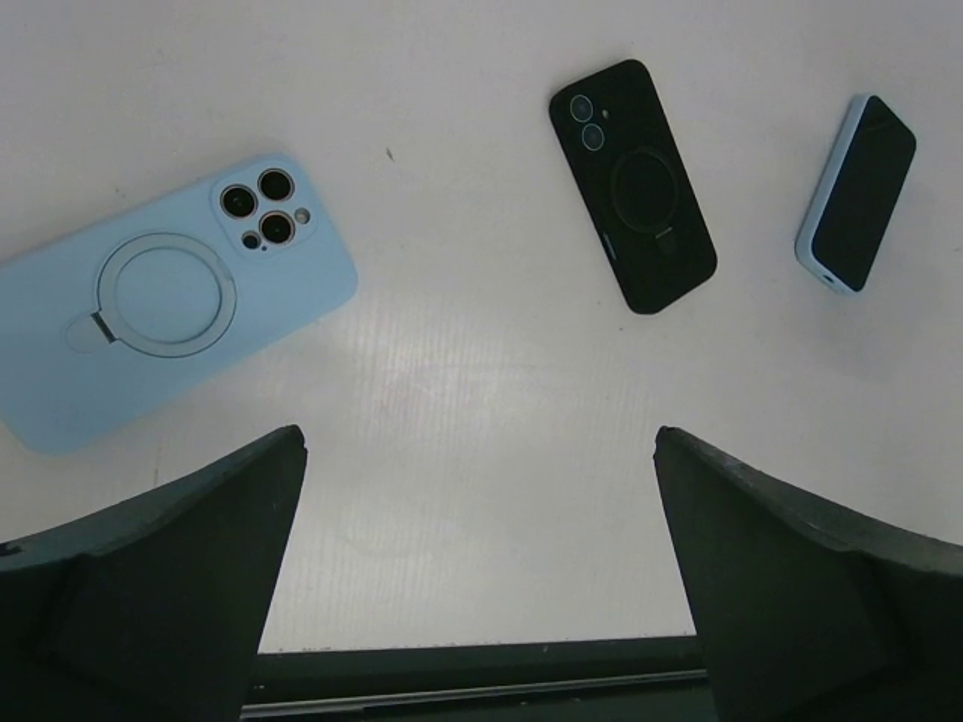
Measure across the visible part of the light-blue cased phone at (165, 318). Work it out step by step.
True size ≈ 8.0 cm
Edge pixels: (114, 217), (198, 382)
Size in the image = √((198 - 114)² + (382 - 217)²) = 185 px
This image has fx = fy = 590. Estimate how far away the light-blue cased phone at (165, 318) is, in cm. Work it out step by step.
Distance from the camera = focal length × true size / size in the image = 590 × 8.0 / 185 = 25.5 cm
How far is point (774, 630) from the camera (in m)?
0.09
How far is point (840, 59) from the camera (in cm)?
44.2
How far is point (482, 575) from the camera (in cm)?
34.9
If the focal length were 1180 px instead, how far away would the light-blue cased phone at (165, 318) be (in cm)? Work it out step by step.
Distance from the camera = focal length × true size / size in the image = 1180 × 8.0 / 185 = 51.0 cm
